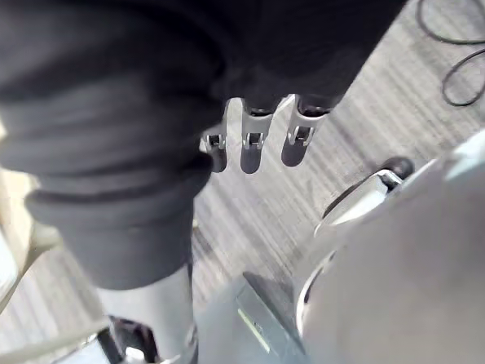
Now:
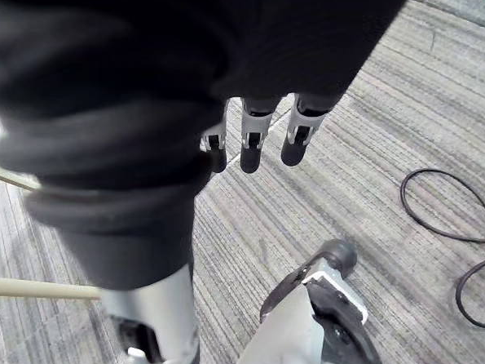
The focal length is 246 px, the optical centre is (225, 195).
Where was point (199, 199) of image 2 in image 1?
hidden
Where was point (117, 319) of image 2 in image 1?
on the gripper
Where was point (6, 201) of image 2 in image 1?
hidden
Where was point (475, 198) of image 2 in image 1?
out of view
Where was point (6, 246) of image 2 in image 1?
hidden
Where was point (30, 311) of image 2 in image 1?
hidden
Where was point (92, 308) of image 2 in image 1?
hidden
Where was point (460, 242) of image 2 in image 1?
hidden
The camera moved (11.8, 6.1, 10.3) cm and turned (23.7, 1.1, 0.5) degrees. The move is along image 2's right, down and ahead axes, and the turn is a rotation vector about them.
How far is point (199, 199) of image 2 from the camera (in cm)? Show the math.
Same point in image 1: hidden, so can't triangulate
Estimated depth ≈ 52.6 cm
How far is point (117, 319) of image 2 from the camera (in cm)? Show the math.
Same point in image 1: it moves with the camera, so can't triangulate
Estimated depth ≈ 6.7 cm
